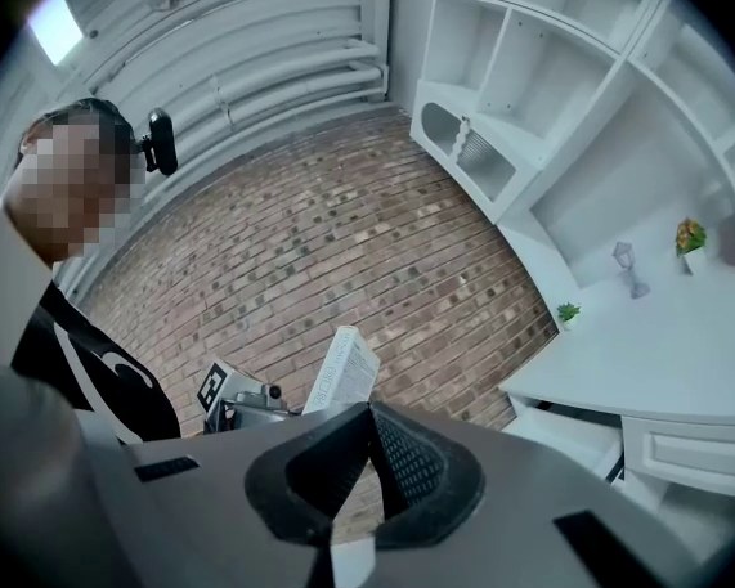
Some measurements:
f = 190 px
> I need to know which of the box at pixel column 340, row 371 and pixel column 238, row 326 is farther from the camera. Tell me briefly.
Pixel column 238, row 326.
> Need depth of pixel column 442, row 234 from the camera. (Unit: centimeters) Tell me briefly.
Close to 81.3 cm.
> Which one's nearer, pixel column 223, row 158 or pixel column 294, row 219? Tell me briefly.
pixel column 294, row 219
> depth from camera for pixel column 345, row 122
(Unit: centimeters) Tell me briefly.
About 110.1 cm from the camera.
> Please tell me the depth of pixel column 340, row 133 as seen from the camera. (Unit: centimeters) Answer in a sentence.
It's roughly 105.6 cm from the lens.
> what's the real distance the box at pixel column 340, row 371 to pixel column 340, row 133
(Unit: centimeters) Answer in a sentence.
They're about 143.1 cm apart.
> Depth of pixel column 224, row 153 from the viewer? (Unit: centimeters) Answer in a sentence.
I'd say 99.3 cm.
